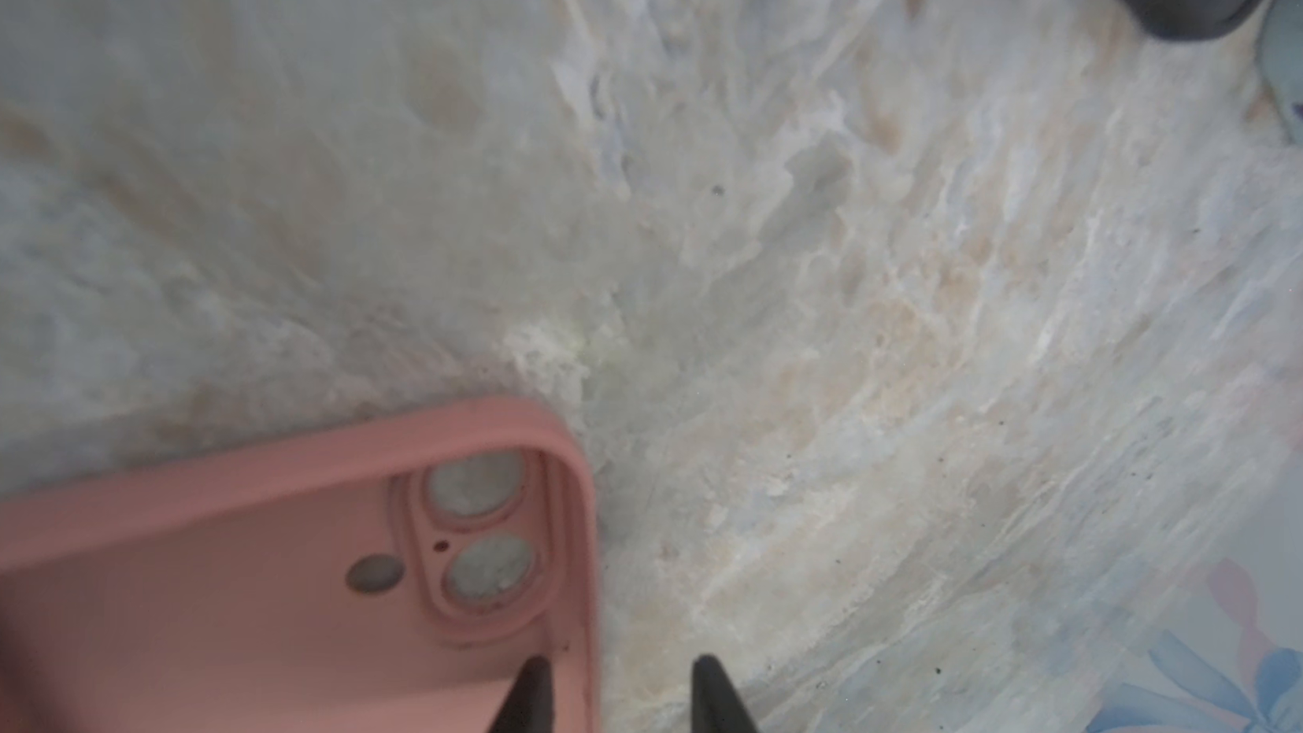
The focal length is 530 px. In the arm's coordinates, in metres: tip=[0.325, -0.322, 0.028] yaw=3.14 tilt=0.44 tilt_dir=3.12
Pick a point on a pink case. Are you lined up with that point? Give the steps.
Pink case: pixel (132, 642)
Going straight down, the gripper lands at: (593, 641)
Error right in the image: about -0.061 m
Error up in the image: about 0.030 m
Image right, in the arm's axes = (cos(yaw), sin(yaw)) = (cos(3.14), sin(3.14)) = (-1.000, 0.002)
Image up, in the arm's axes = (-sin(yaw), cos(yaw)) = (-0.002, -1.000)
Move = error right * image right + error up * image up = -0.061 * (-1.000, 0.002) + 0.030 * (-0.002, -1.000) = (0.061, -0.030) m
New position = tip + move = (0.325, -0.322) + (0.061, -0.030) = (0.386, -0.352) m
Distance to move = sqrt(0.061^2 + (-0.030)^2) = 0.068 m
Lined up (within 0.02 m)? 0.068 >= 0.02, so no
